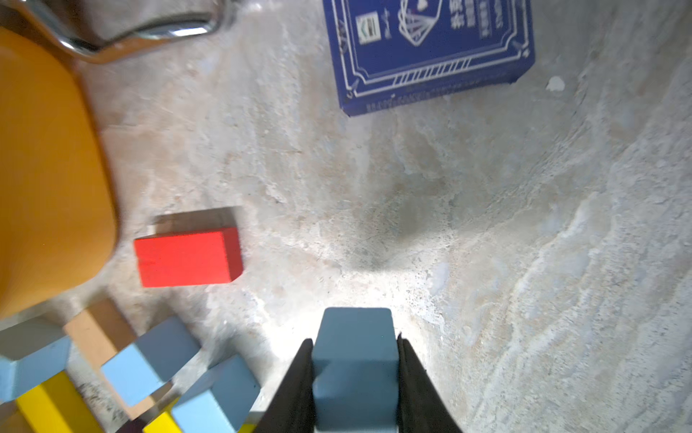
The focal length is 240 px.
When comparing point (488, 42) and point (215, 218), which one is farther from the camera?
point (215, 218)

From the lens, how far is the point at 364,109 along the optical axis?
12.8 centimetres

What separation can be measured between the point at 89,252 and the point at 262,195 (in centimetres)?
10.2

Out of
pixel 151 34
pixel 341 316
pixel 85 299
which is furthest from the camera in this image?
pixel 85 299

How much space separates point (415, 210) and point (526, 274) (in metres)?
0.07

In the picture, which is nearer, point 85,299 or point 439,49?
point 439,49

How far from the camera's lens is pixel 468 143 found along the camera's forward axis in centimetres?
13.4

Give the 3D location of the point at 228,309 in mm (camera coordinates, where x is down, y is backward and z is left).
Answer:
(59, -163, 83)

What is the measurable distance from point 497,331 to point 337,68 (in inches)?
6.44

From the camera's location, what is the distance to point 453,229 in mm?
141

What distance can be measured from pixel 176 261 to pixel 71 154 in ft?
0.25

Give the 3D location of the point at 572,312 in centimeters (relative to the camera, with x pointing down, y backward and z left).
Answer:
(5.3, -14.0, -12.7)

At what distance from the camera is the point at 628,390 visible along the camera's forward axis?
0.464ft

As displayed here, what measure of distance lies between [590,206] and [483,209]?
0.181 feet

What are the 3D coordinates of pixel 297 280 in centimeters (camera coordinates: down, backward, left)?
(4.0, -15.5, 3.5)

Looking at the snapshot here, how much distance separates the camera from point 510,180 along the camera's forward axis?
0.13 m

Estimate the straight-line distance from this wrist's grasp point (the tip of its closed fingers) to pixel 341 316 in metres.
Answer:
0.01

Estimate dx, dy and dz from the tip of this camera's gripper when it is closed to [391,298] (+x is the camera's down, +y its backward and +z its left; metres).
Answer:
(-0.002, -0.055, -0.024)

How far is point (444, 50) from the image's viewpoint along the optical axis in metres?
0.11

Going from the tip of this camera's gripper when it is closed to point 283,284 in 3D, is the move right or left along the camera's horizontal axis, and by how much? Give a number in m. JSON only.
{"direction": "left", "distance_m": 0.044}

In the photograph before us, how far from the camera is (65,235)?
0.13 m

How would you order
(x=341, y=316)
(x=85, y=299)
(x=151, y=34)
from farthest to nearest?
(x=85, y=299) → (x=151, y=34) → (x=341, y=316)

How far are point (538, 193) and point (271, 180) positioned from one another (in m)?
0.15

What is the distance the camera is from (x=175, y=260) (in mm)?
146

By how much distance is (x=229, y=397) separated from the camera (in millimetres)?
145

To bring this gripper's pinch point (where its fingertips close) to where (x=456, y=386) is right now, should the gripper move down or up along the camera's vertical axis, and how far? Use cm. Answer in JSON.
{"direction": "down", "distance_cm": 5.0}

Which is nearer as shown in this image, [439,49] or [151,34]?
[439,49]
